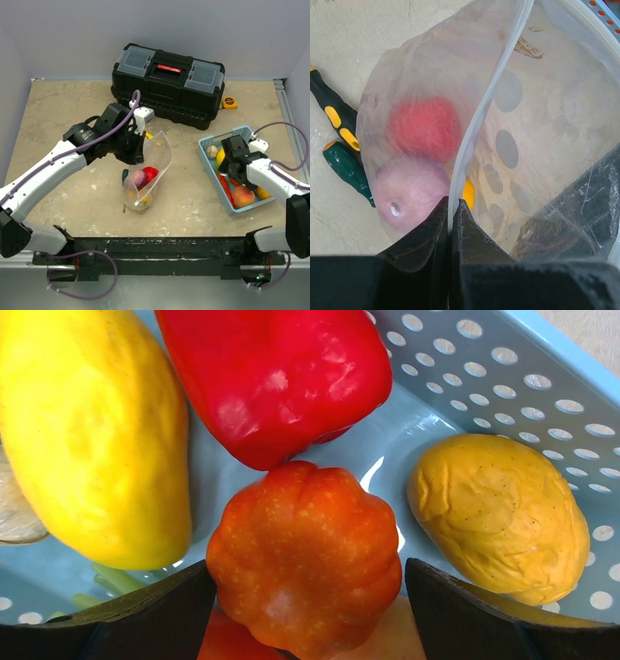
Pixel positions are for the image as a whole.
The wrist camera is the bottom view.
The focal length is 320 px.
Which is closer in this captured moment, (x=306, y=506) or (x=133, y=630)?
(x=133, y=630)

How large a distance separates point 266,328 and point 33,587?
0.579 feet

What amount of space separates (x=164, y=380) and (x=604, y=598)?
0.681 ft

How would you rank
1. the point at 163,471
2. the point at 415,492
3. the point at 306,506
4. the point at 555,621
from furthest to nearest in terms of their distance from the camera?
1. the point at 415,492
2. the point at 163,471
3. the point at 306,506
4. the point at 555,621

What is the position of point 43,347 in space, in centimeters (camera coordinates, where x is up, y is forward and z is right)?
(4.6, 10.3, -8.9)

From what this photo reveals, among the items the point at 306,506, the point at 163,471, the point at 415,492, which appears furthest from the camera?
the point at 415,492

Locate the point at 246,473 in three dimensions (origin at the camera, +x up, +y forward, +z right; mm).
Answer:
(8, 167, -36)

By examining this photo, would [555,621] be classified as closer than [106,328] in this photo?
Yes

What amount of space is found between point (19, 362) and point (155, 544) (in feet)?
0.250

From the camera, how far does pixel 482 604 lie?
0.282 ft

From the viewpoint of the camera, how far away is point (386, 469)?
17.4 centimetres

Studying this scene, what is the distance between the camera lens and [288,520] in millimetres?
104

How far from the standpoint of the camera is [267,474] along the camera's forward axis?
114mm

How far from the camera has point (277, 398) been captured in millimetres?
101

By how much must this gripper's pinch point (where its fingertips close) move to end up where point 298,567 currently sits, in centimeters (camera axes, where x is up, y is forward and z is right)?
(0.9, -3.8, -0.4)

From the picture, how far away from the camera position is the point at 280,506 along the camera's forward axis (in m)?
0.105

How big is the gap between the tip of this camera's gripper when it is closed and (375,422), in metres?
0.083

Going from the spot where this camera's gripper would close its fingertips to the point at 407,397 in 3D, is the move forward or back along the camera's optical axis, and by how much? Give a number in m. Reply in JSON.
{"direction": "forward", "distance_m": 0.022}

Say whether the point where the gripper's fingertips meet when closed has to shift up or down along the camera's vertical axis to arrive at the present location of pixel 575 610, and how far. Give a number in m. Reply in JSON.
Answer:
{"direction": "down", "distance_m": 0.020}

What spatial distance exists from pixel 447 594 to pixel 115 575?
0.147m

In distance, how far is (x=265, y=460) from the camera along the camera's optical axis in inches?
4.48

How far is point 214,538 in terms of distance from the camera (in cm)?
11.7

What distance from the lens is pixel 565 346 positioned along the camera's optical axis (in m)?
0.091

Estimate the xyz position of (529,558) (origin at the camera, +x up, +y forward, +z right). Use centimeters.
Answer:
(-2.9, 13.0, 8.9)

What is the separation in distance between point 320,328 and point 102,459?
0.088 m

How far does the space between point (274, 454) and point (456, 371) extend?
0.265ft

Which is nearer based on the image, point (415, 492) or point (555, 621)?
point (555, 621)
